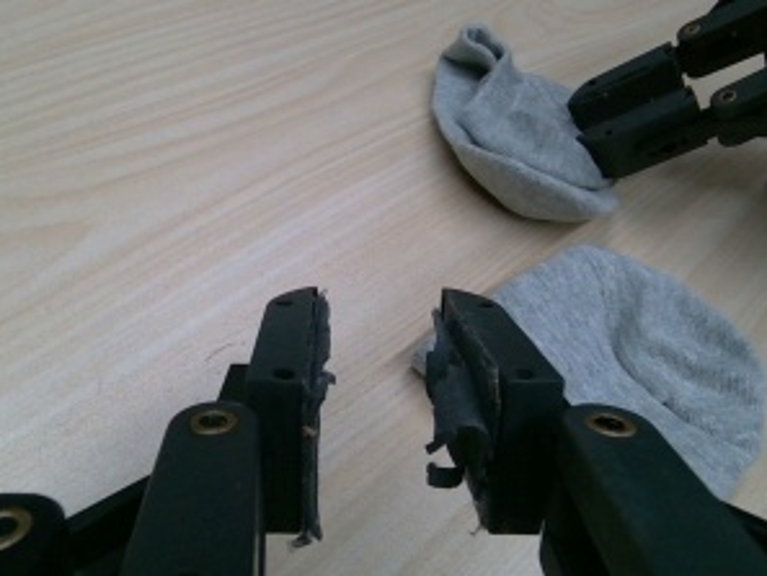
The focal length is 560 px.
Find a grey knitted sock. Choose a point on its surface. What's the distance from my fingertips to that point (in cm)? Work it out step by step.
Where the fingertips would meet: at (381, 347), depth ≈ 11.4 cm
Grey knitted sock: at (649, 355), depth ≈ 16.9 cm
Forward = object depth − fingertip depth = 16.9 − 11.4 = 5.5 cm
Right of the fingertips ≈ 8.6 cm
Down from the fingertips ≈ 0.6 cm
Distance = √(forward² + right² + down²) = √(5.5² + 8.6² + 0.6²) = 10.2 cm
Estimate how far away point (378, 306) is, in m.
0.18
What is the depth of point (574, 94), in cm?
23.1
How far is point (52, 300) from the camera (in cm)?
15.6
